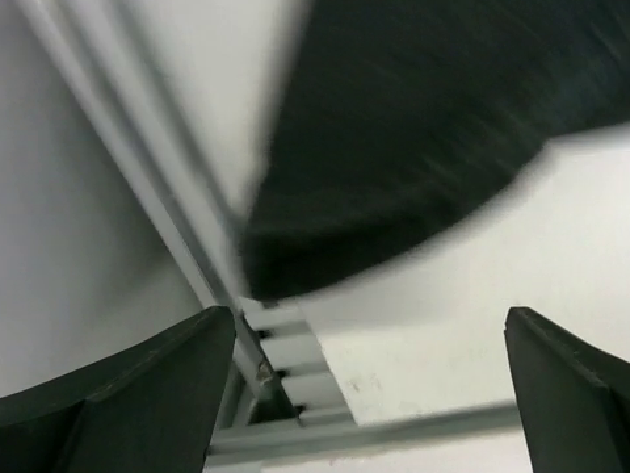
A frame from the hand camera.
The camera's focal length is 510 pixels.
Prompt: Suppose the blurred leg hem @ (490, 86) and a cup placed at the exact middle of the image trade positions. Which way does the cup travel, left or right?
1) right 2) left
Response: 1

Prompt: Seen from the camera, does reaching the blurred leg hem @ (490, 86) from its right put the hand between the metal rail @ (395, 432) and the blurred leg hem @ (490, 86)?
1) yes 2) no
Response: 2

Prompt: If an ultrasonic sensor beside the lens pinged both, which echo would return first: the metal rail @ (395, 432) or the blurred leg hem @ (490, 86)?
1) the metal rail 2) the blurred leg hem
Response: 2

